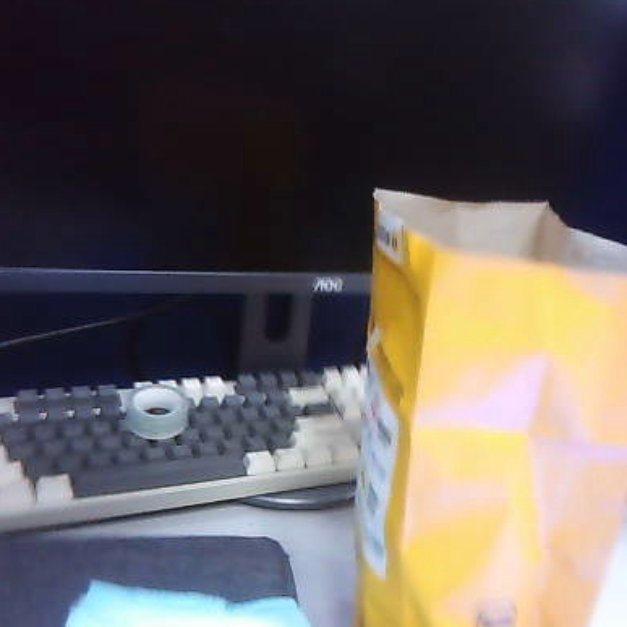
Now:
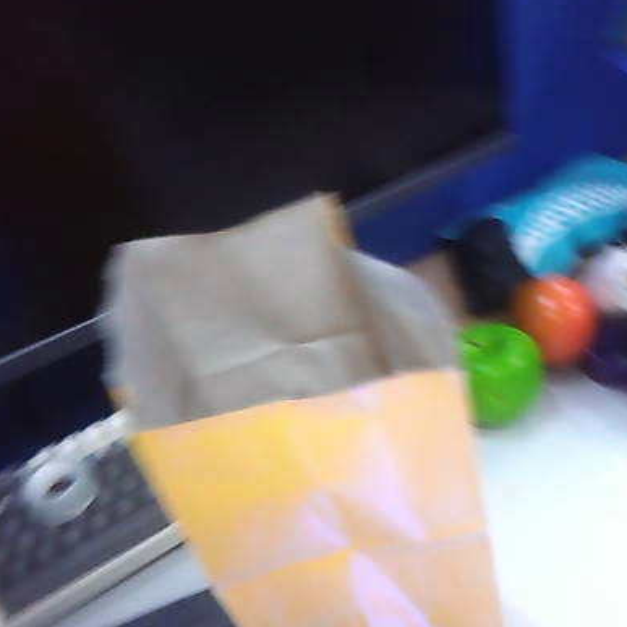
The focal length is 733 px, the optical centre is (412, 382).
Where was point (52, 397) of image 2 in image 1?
[166, 345]
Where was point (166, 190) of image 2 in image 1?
[369, 198]
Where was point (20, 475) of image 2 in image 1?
[120, 393]
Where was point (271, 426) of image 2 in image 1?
[534, 292]
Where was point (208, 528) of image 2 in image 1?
[440, 364]
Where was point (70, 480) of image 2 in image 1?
[168, 409]
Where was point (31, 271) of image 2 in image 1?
[248, 213]
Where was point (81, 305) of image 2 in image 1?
[266, 257]
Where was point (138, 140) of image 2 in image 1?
[370, 151]
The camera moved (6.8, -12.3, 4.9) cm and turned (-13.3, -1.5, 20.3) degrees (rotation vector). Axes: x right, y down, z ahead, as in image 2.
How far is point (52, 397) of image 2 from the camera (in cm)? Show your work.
In image 1: (166, 345)
Lens distortion: small
Corrected for the turn = (166, 345) rotated by (13.3, 1.5, -20.3) degrees = (153, 262)
Shift in y = 262 − 397 = -135 px
Pixels from centre = 262 − 382 = -120 px
Depth = (focal length × move down − pixels from centre × move ahead) / shift = (733 × (-12.3) − (-120) × 4.9) / (-135) = (-9015.9 − (-588)) / (-135) = -8427.9 / (-135) = 62.4 cm
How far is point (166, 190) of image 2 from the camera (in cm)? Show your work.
In image 1: (369, 198)
Lens distortion: small
Corrected for the turn = (369, 198) rotated by (13.3, 1.5, -20.3) degrees = (287, 33)
Shift in y = 33 − 190 = -157 px
Pixels from centre = 33 − 382 = -349 px
Depth = (focal length × move down − pixels from centre × move ahead) / shift = (733 × (-12.3) − (-349) × 4.9) / (-157) = (-9015.9 − (-1710.1)) / (-157) = -7305.8 / (-157) = 46.5 cm
